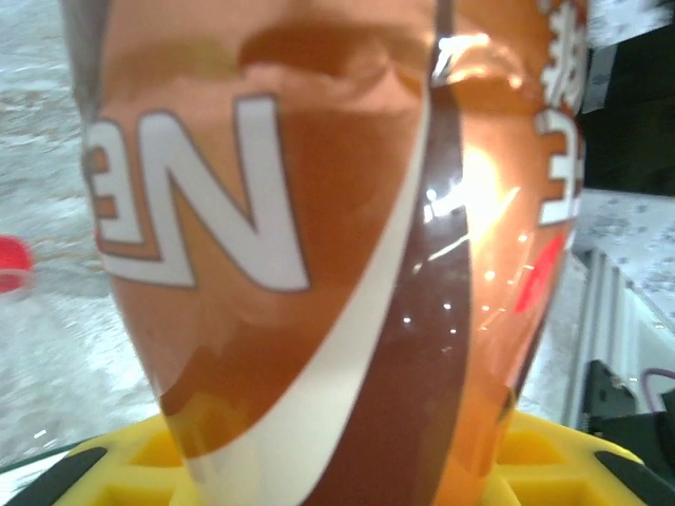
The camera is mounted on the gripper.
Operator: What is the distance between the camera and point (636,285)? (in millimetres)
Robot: 609 millimetres
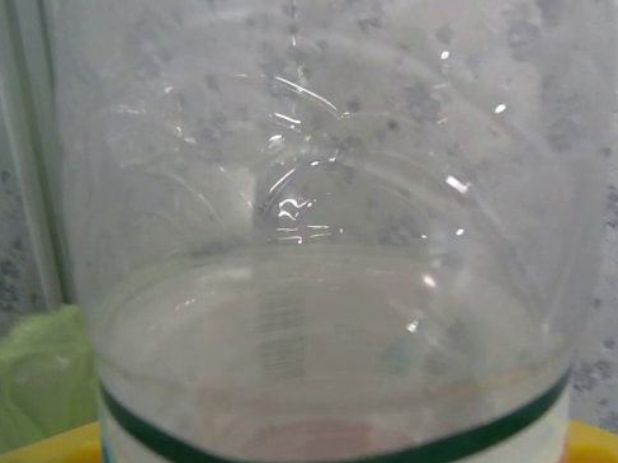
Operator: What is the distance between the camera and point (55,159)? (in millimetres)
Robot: 437 millimetres
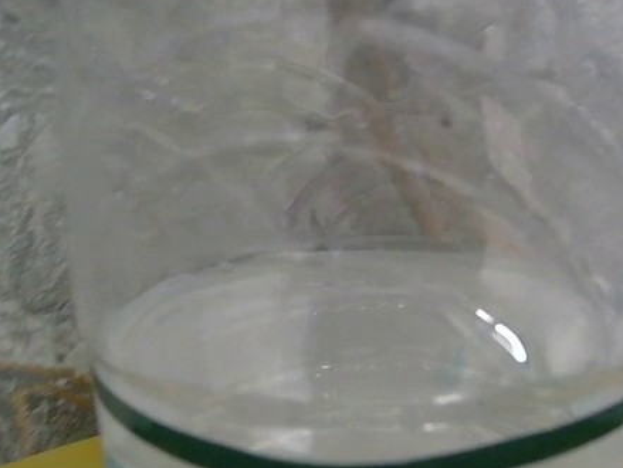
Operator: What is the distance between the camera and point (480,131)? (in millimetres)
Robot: 101 millimetres
